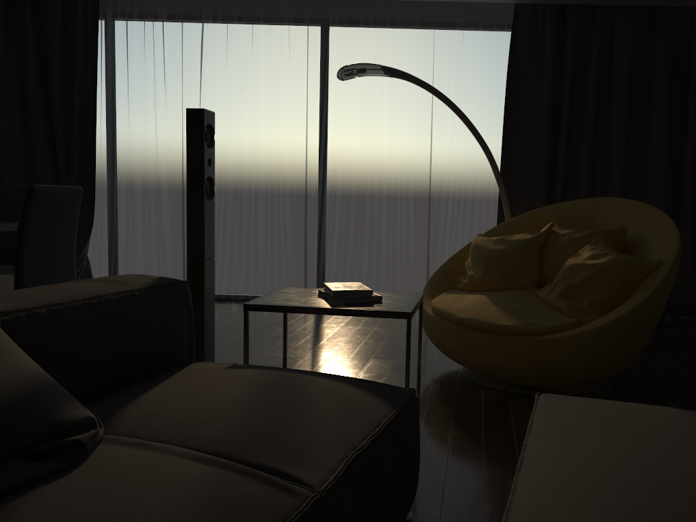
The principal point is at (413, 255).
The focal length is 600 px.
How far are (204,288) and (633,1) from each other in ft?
12.7

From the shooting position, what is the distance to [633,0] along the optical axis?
450cm

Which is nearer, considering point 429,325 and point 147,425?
point 147,425

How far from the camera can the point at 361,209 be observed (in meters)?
5.29

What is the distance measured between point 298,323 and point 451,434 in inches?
91.4

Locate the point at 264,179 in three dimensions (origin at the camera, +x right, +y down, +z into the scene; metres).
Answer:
(-1.33, -0.68, 5.32)

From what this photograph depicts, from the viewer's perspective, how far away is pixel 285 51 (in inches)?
203

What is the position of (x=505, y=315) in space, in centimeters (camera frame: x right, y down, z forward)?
(45, 30, 293)

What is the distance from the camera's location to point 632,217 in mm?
3335

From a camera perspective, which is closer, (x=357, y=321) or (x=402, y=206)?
(x=357, y=321)

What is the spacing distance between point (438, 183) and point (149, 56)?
2.75 metres

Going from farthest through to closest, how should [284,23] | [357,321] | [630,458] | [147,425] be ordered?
[284,23] → [357,321] → [147,425] → [630,458]

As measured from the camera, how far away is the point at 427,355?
12.0 feet

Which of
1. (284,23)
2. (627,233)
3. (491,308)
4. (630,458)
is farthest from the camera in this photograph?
(284,23)

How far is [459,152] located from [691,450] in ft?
13.8

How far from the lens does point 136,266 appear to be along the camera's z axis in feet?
17.6

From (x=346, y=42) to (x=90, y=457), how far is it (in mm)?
4656

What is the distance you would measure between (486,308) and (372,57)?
9.92ft

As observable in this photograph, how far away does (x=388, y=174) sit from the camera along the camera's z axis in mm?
5306

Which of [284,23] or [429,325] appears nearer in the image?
[429,325]

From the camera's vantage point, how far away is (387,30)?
515 cm

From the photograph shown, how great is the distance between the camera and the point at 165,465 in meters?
1.12

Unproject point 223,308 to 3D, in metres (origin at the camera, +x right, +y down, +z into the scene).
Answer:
(-1.59, 0.45, 5.02)
